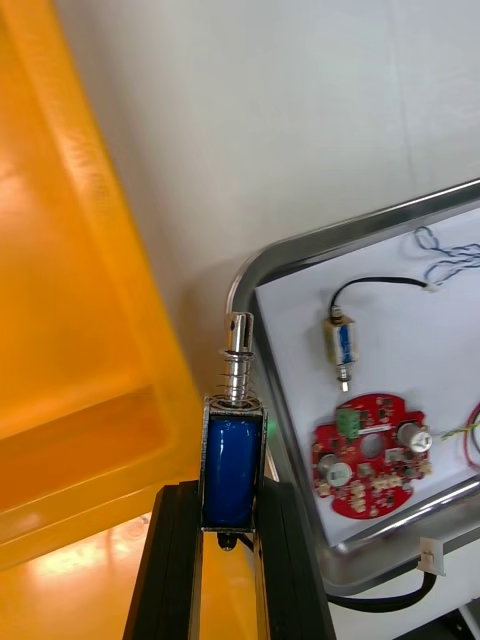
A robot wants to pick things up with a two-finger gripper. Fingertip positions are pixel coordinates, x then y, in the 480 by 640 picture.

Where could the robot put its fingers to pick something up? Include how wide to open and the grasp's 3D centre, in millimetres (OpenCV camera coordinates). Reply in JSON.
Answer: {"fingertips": [[310, 356], [364, 343]], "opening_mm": 38, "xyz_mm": [70, 26, 257]}

